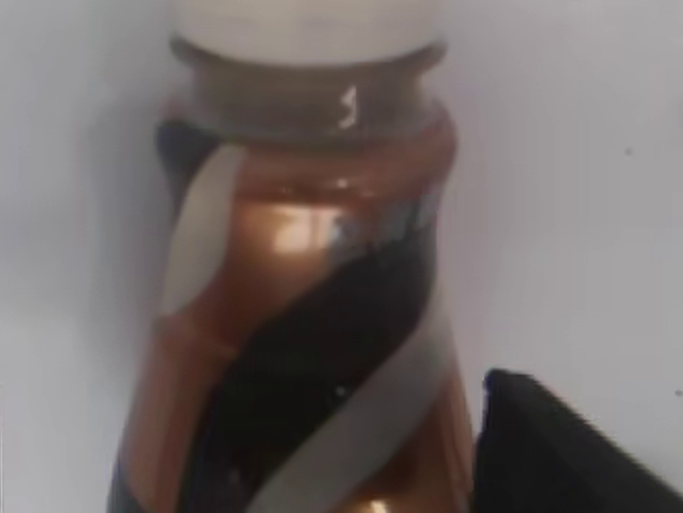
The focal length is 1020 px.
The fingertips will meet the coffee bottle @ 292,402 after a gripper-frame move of 0.6 centimeters right, 0.4 centimeters up and 0.4 centimeters forward.
